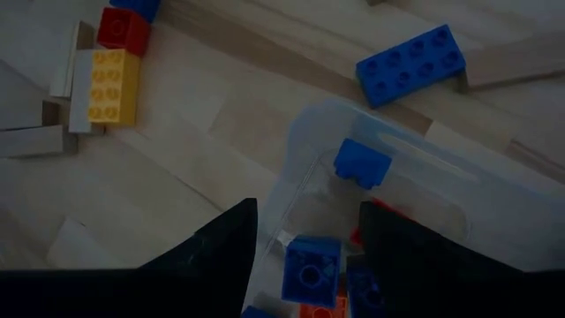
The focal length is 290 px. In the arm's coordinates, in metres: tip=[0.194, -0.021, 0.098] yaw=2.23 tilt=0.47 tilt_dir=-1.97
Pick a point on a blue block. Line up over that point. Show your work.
Blue block: pixel (420, 62)
Going straight down, the gripper lands at: (334, 191)
Gap right in the picture ≈ 0.059 m
Gap up in the picture ≈ 0.088 m
Picture right, in the arm's axes = (cos(yaw), sin(yaw)) = (cos(2.23), sin(2.23)) = (-0.612, 0.790)
Picture up, in the arm's axes = (-sin(yaw), cos(yaw)) = (-0.790, -0.612)
Move = gap right · picture right + gap up · picture up = 0.059 · (-0.612, 0.790) + 0.088 · (-0.790, -0.612) = (-0.106, -0.007) m
Target = tip + move = (0.194, -0.021) + (-0.106, -0.007) = (0.088, -0.028) m
Distance to move = √((-0.106)² + (-0.007)²) = 0.106 m
Already lined up (within 0.02 m)? 0.106 ≥ 0.02, so no
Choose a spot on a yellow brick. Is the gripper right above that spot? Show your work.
Yellow brick: pixel (112, 105)
Going straight down, the gripper lands at: (334, 191)
Gap right in the picture ≈ -0.184 m
Gap up in the picture ≈ 0.071 m
Picture right, in the arm's axes = (cos(yaw), sin(yaw)) = (cos(2.23), sin(2.23)) = (-0.612, 0.790)
Picture up, in the arm's axes = (-sin(yaw), cos(yaw)) = (-0.790, -0.612)
Move = gap right · picture right + gap up · picture up = -0.184 · (-0.612, 0.790) + 0.071 · (-0.790, -0.612) = (0.057, -0.189) m
Target = tip + move = (0.194, -0.021) + (0.057, -0.189) = (0.251, -0.210) m
Distance to move = √(0.057² + (-0.189)²) = 0.197 m
Lined up (within 0.02 m)? 0.197 ≥ 0.02, so no
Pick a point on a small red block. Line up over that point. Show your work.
Small red block: pixel (124, 30)
Going straight down, the gripper lands at: (334, 191)
Gap right in the picture ≈ -0.172 m
Gap up in the picture ≈ 0.134 m
Picture right, in the arm's axes = (cos(yaw), sin(yaw)) = (cos(2.23), sin(2.23)) = (-0.612, 0.790)
Picture up, in the arm's axes = (-sin(yaw), cos(yaw)) = (-0.790, -0.612)
Move = gap right · picture right + gap up · picture up = -0.172 · (-0.612, 0.790) + 0.134 · (-0.790, -0.612) = (-0.001, -0.218) m
Target = tip + move = (0.194, -0.021) + (-0.001, -0.218) = (0.193, -0.239) m
Distance to move = √((-0.001)² + (-0.218)²) = 0.218 m
Already lined up (within 0.02 m)? 0.218 ≥ 0.02, so no
